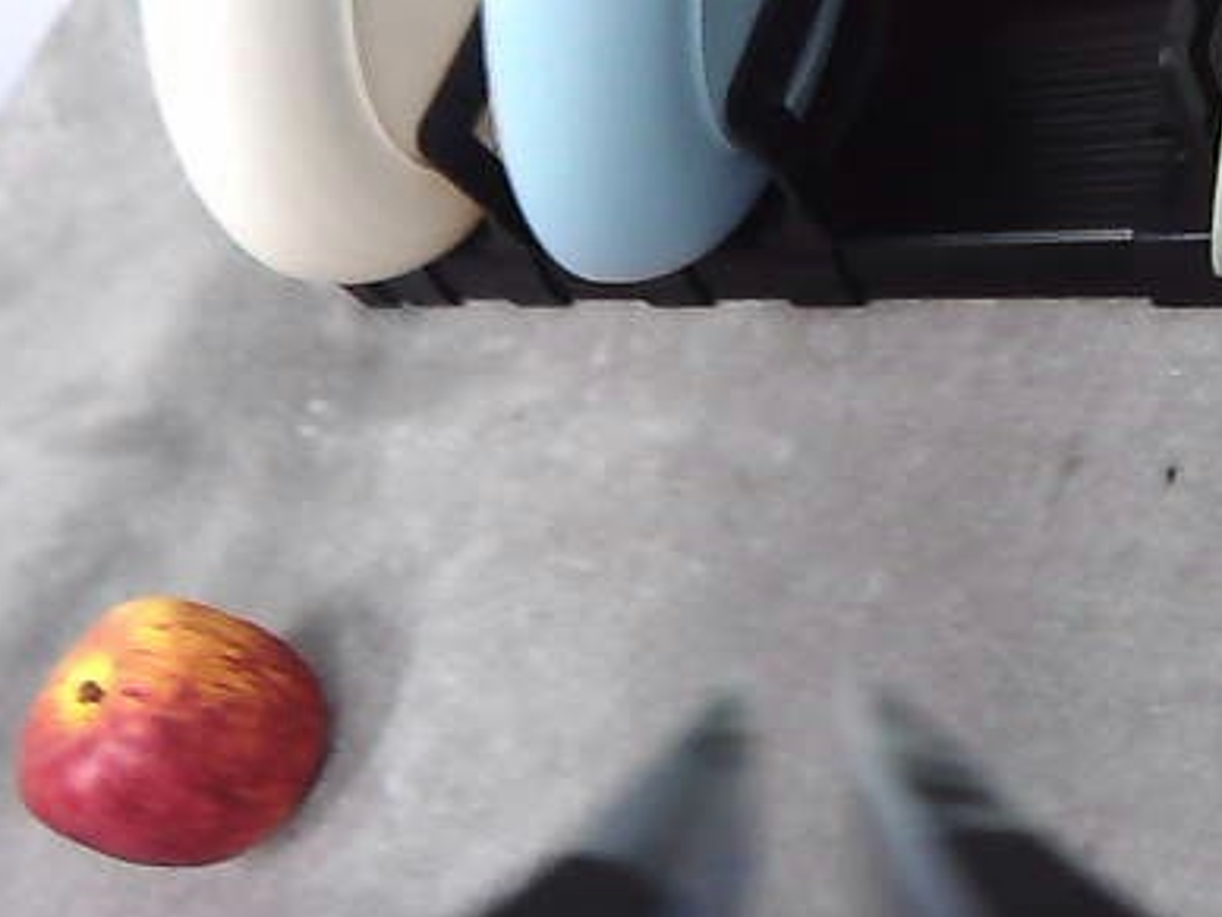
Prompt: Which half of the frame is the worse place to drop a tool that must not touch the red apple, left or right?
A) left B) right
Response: A)

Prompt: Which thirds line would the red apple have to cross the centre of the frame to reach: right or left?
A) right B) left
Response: A)

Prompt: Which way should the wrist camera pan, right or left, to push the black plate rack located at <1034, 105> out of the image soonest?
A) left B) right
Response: A)

